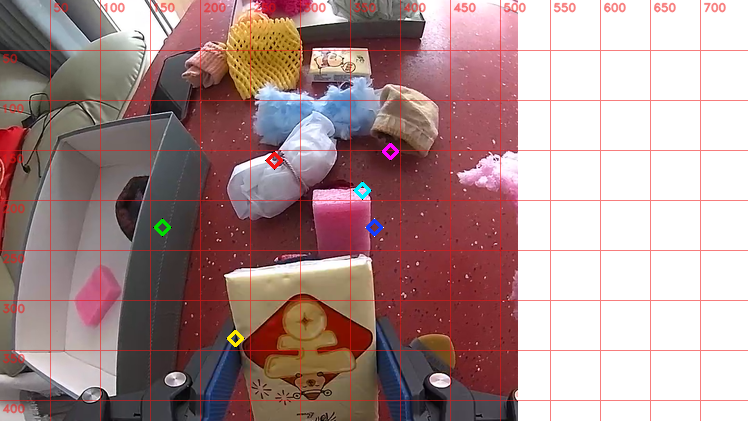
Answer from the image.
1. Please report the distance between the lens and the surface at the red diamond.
270 mm.
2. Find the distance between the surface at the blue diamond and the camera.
Roughly 274 mm.
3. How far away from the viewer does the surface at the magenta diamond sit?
It's 296 mm away.
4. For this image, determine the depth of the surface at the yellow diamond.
The depth is 99 mm.
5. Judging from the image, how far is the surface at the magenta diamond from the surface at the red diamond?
Roughly 131 mm in a straight line.
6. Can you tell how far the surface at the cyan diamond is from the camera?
The camera is 228 mm from the surface at the cyan diamond.
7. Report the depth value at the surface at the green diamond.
Somewhere near 265 mm.
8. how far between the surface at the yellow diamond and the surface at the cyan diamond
Around 170 mm, point to point.
